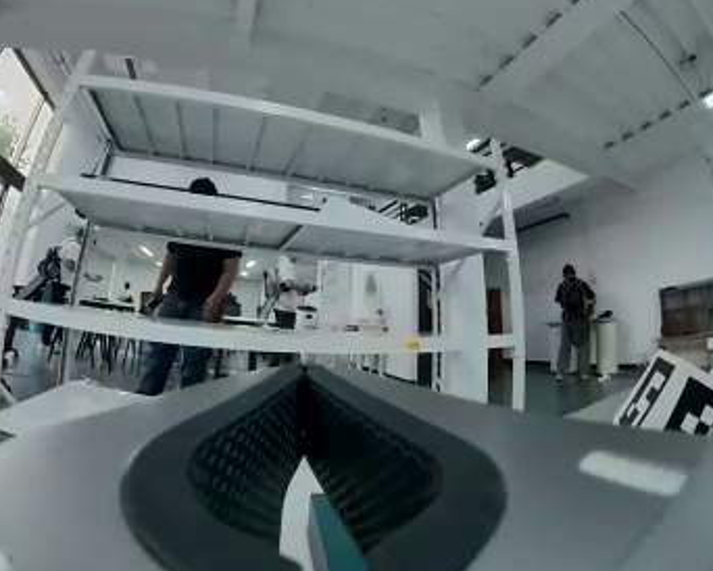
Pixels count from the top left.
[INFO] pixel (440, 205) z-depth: 1920mm
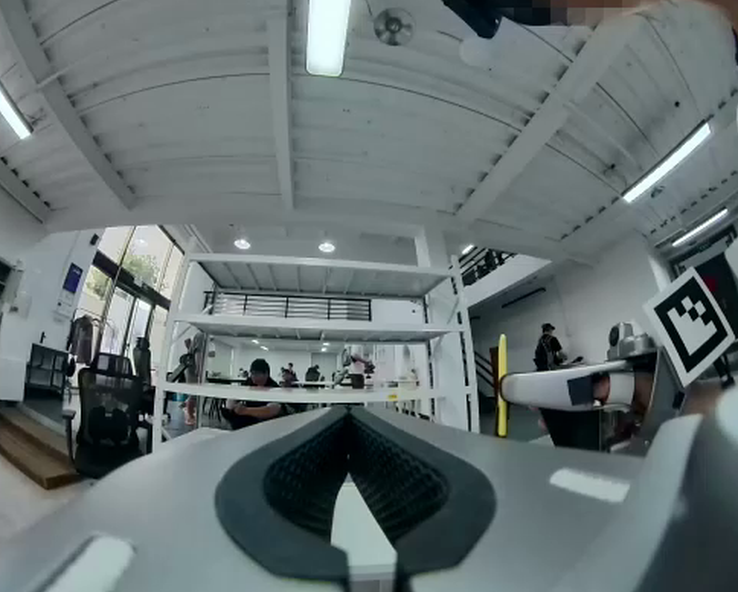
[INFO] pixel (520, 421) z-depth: 3064mm
